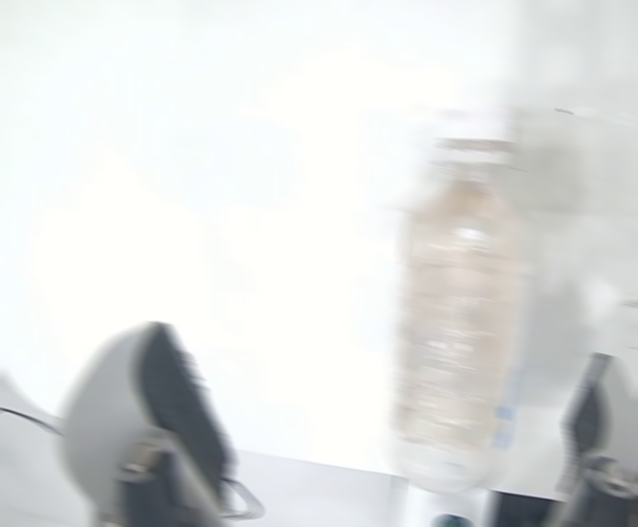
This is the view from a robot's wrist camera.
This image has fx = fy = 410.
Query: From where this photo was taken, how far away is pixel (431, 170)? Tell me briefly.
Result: Close to 210mm.
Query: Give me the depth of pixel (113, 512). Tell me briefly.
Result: Estimated at 76mm.
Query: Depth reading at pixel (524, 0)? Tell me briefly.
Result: Around 181mm.
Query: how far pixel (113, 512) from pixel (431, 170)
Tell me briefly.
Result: I'd say 191mm.
